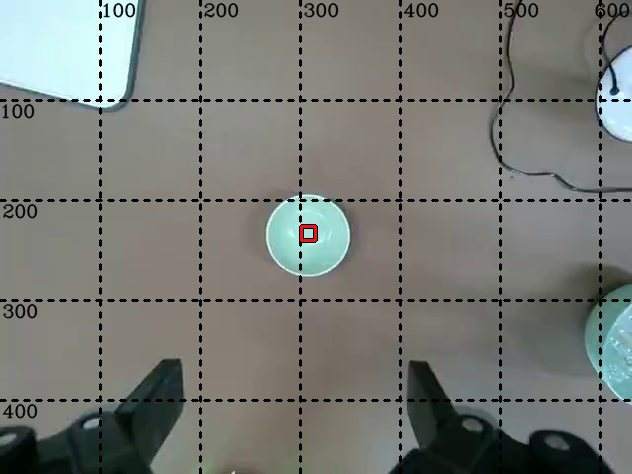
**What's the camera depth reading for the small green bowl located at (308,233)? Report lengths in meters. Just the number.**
0.600

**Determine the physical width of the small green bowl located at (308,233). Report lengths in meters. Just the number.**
0.129

